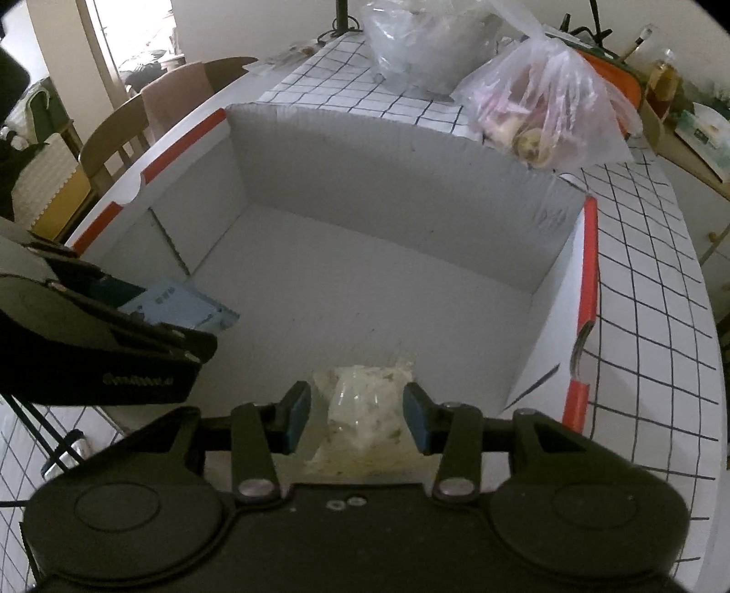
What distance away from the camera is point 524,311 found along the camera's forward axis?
9.40 inches

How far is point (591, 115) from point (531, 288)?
221 millimetres

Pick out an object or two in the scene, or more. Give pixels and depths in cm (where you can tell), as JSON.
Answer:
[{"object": "clear snack bag", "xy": [365, 410]}, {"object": "checked table", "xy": [639, 255], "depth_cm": 26.8}]

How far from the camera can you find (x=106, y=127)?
459 mm

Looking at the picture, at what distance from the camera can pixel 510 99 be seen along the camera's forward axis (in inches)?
12.06

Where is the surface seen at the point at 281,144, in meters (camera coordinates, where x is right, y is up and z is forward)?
(-0.061, 0.128, 0.237)

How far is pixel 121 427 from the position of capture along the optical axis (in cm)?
20.0

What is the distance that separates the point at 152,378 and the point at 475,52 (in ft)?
1.683

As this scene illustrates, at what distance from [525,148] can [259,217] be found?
30.6 centimetres

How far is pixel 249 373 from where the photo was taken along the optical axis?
0.735 ft

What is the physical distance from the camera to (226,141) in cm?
24.1

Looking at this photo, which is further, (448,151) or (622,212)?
(622,212)

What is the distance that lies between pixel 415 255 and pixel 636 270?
0.236 m

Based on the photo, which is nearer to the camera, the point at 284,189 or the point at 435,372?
the point at 435,372

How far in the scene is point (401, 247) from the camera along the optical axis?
0.893 ft

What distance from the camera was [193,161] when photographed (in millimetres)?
218

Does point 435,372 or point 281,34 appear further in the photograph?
point 281,34

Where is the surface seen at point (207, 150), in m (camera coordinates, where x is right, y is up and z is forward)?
(-0.119, 0.125, 0.226)
